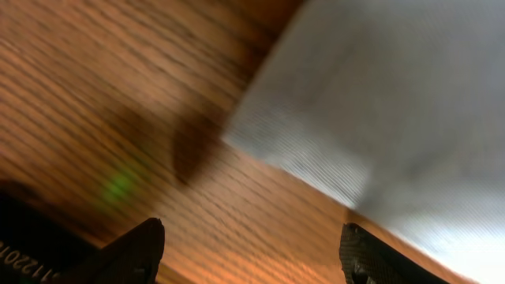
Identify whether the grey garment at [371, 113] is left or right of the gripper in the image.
right
